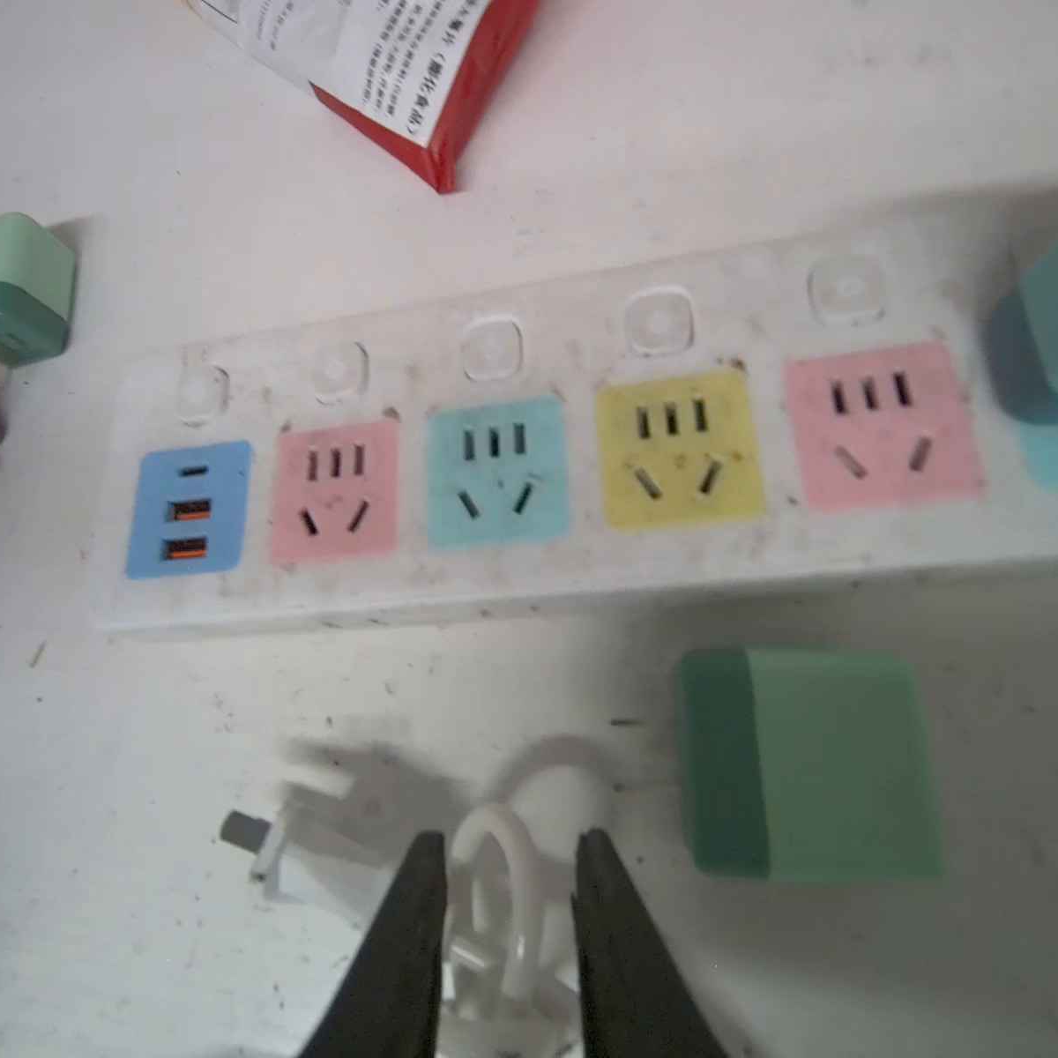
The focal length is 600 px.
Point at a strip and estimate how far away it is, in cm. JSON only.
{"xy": [583, 585], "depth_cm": 13.1}
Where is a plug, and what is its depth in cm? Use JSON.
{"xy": [274, 862], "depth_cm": 12.5}
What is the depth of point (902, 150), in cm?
17.6
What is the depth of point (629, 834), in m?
0.14
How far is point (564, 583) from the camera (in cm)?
13.2
